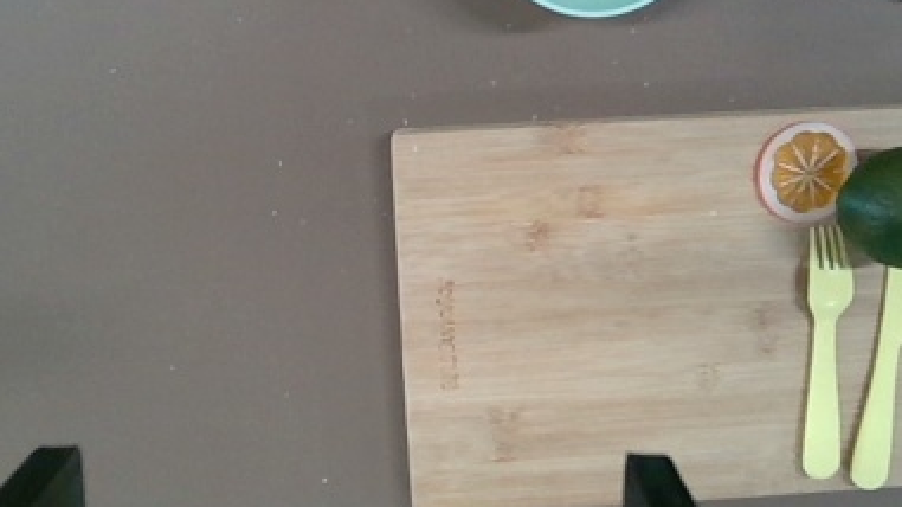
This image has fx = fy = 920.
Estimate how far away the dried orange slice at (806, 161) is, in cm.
51.4
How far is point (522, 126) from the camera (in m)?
0.513
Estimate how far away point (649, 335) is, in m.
0.535
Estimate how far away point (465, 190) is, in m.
0.517
